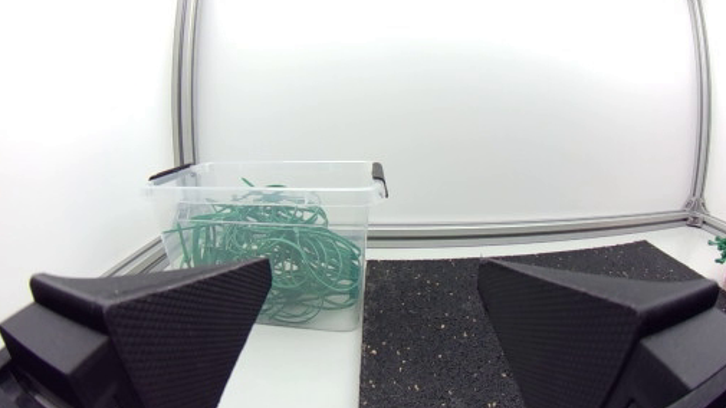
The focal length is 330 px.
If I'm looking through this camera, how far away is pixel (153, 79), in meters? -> 0.475 m
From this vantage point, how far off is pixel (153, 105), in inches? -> 19.3 in
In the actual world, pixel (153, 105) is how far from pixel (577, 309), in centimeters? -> 64.3 cm
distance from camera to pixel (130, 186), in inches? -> 17.6 in
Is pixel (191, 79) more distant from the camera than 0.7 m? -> No
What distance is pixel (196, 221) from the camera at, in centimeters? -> 32.4 cm
